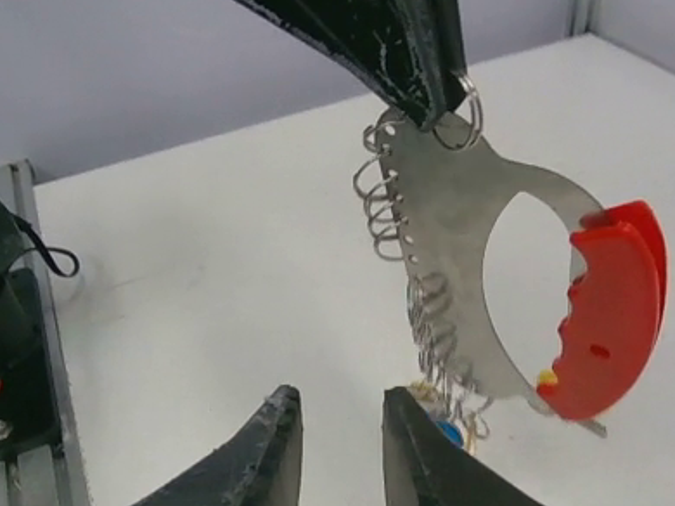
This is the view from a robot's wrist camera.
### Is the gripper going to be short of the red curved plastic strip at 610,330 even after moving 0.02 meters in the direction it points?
yes

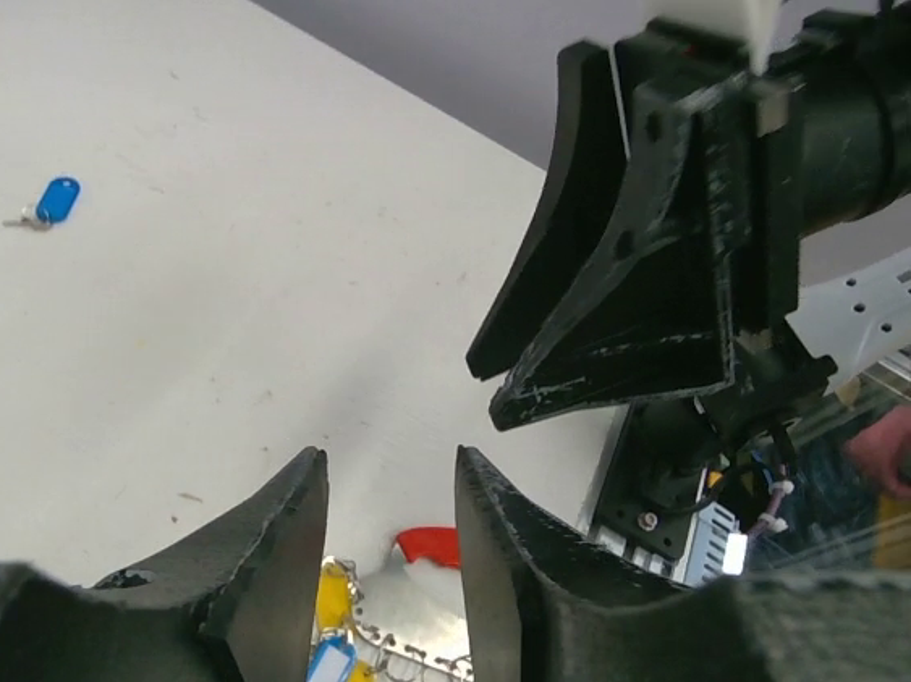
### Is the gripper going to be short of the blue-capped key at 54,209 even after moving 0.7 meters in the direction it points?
no

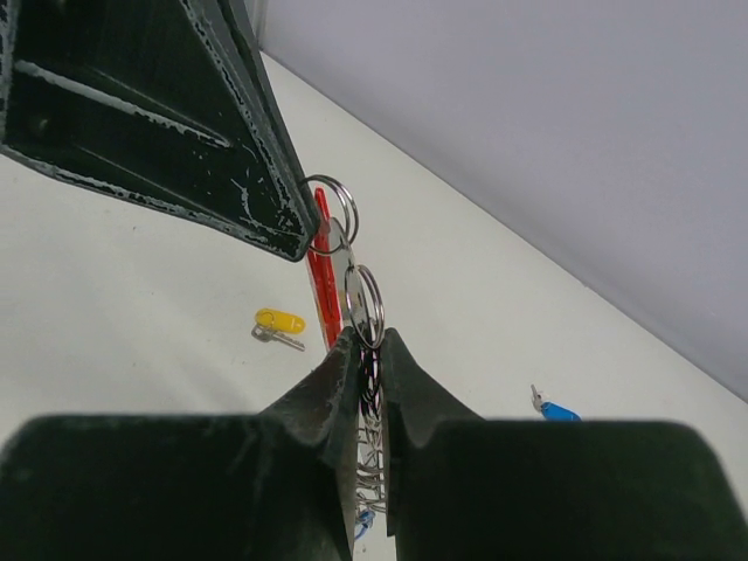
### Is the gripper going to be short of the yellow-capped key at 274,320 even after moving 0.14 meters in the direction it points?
yes

